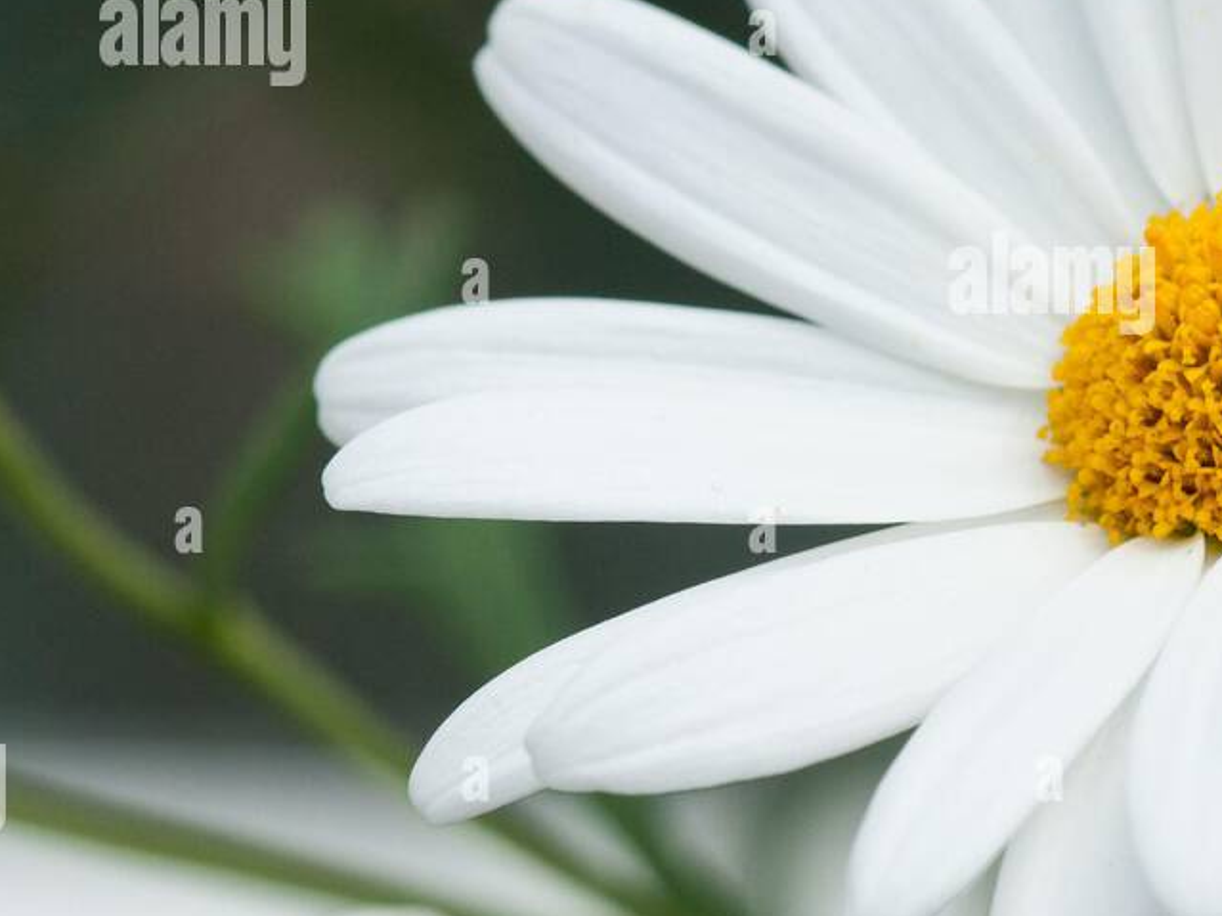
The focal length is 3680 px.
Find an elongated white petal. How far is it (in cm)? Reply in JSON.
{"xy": [704, 454], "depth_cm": 12.4}
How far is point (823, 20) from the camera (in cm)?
13.2
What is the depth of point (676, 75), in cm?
12.8
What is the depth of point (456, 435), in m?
0.120
